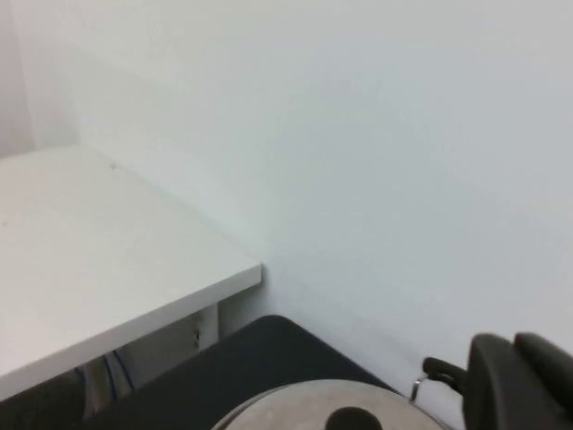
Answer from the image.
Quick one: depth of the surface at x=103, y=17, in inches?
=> Approximately 36.0 inches.
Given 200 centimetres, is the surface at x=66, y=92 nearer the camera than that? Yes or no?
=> Yes
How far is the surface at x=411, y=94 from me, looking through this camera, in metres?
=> I'd say 0.518 metres.
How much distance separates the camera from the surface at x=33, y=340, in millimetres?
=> That's 622 millimetres.
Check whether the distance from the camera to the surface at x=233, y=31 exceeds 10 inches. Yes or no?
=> Yes
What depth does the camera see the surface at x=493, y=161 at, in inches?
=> Estimated at 18.9 inches.
